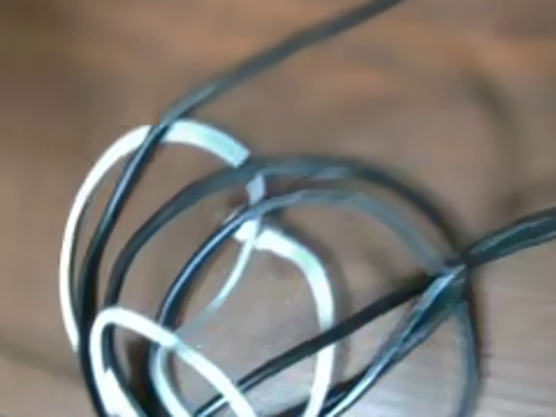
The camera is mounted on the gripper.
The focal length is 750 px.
Relative to the camera, pixel 265,415 sits at a depth of 25.2cm.
Relative to the camera, pixel 10,346 sits at a depth of 29.3cm.
Relative to the camera, pixel 230,325 sits at a depth of 26.0cm.
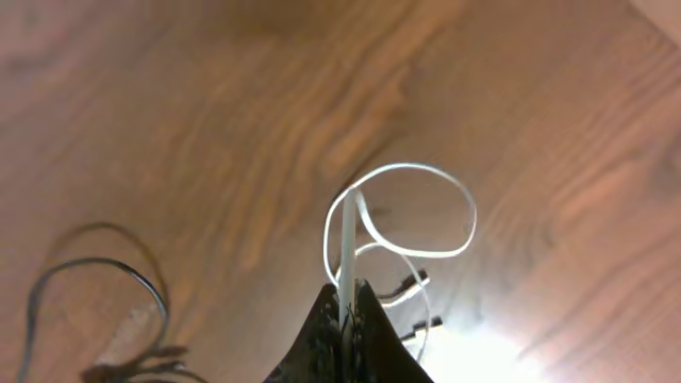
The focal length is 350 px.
Relative to the camera, pixel 379,43 sits at a depth of 29.4cm.
Relative to the camera, pixel 397,207 sits at a depth of 29.9cm.
Relative to the camera, pixel 304,230 sits at a depth of 30.4cm.
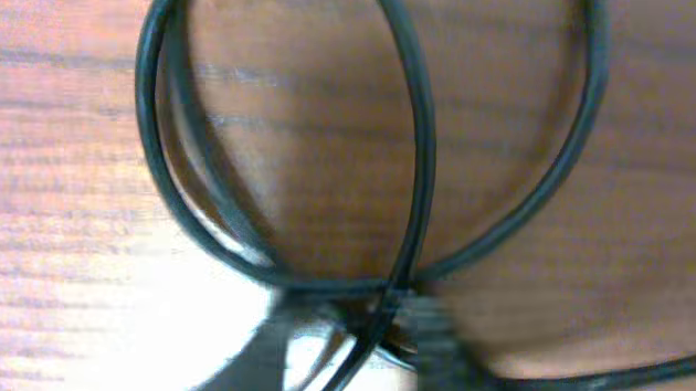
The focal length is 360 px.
Relative to the camera, pixel 575,278 sits at a depth of 9.6cm.
Relative to the camera, pixel 299,308 sits at a depth of 9.4cm.
Relative to the camera, pixel 472,243 sits at a depth of 9.4cm.
